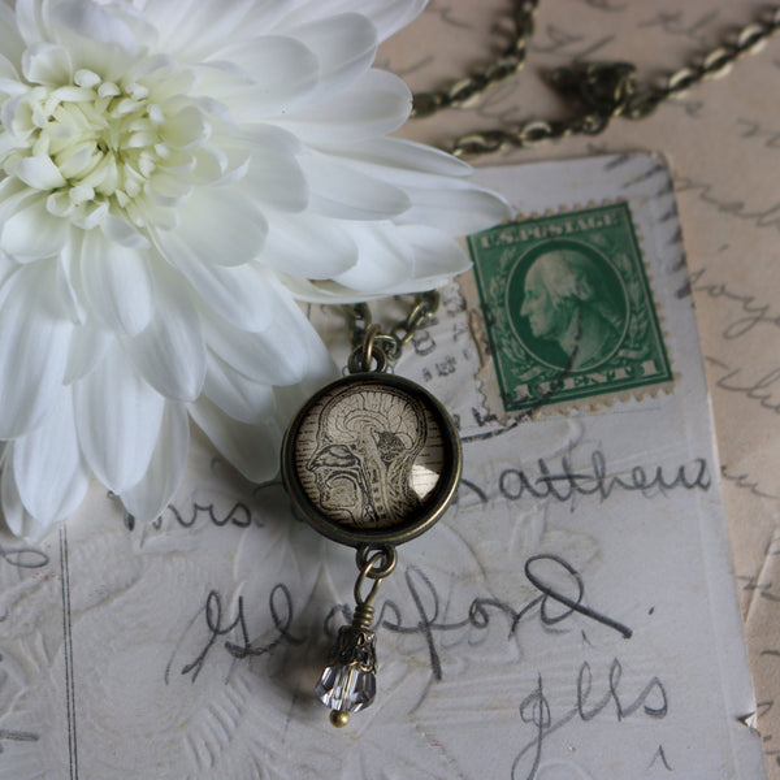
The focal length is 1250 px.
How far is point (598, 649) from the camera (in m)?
0.146
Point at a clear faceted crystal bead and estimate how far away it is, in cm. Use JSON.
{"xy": [350, 671], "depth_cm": 13.7}
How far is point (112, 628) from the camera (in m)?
0.144
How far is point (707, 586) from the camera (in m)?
0.149
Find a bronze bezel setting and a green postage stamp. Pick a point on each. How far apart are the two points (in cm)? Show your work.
Bronze bezel setting: at (404, 523), depth ≈ 14.1 cm
Green postage stamp: at (567, 308), depth ≈ 16.1 cm
Difference in the image plane ≈ 3.3 cm
Depth difference = 16.1 - 14.1 = 2.0 cm
Distance = √(difference in the image plane² + depth difference²) = √(3.3² + 2.0²) = 3.9 cm
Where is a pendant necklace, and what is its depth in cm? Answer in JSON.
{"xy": [368, 480], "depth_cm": 14.2}
